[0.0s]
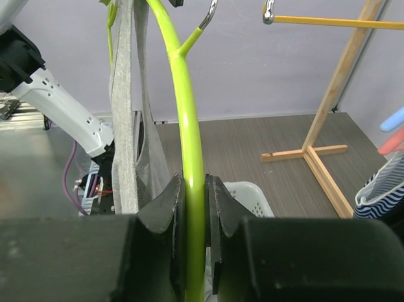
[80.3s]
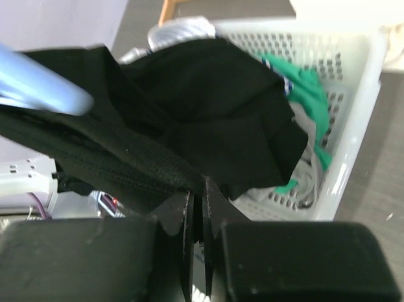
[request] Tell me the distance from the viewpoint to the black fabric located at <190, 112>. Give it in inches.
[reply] Approximately 10.5 in
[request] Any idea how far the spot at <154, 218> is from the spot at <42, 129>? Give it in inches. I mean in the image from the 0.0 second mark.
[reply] Approximately 35.6 in
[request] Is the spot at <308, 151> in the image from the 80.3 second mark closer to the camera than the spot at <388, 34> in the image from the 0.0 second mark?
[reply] Yes
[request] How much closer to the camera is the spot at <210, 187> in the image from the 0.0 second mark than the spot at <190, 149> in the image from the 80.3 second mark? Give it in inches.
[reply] 5.6 in
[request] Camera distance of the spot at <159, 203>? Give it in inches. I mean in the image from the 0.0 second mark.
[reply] Approximately 3.8 in
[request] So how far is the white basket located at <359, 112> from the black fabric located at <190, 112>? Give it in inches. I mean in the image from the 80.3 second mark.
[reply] Approximately 6.3 in
